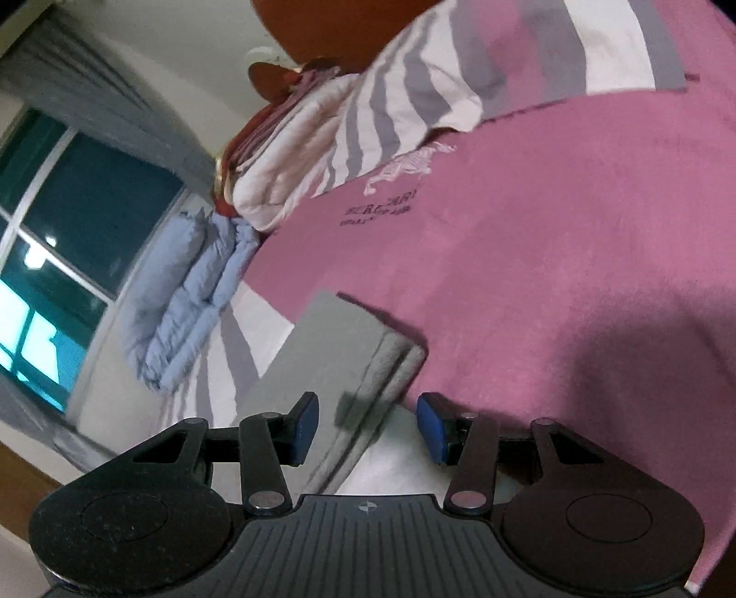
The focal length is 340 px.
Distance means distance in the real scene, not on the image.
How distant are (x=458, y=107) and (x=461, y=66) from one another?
0.05m

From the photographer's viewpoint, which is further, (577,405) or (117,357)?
(117,357)

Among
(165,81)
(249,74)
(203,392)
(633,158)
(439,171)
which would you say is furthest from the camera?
(165,81)

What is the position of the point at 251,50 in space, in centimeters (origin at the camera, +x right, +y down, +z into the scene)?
(-42.5, -96.2, 89.7)

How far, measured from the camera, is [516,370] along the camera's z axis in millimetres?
124

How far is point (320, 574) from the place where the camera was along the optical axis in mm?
39

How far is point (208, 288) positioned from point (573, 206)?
85.9 centimetres

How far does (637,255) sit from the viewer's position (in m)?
0.10

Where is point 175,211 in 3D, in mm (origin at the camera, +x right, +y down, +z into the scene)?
(-1017, -561, 1532)

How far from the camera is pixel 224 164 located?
746 millimetres

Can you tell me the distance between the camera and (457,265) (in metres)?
0.19

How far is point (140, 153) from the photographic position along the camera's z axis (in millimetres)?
1286

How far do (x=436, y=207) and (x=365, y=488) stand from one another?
0.653ft

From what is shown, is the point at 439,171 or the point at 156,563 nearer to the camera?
the point at 156,563

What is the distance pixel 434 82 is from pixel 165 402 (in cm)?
114.9

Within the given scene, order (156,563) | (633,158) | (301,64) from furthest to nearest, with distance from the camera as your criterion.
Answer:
(301,64)
(633,158)
(156,563)

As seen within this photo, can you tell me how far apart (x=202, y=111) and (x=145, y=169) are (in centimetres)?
43.3

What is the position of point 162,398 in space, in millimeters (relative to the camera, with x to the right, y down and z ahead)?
(-1105, 425, 1550)

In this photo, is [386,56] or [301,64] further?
[301,64]

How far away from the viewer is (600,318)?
105mm

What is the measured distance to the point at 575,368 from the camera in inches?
4.10

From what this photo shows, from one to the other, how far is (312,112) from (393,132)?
477 millimetres

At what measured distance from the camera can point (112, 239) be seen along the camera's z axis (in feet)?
4.59
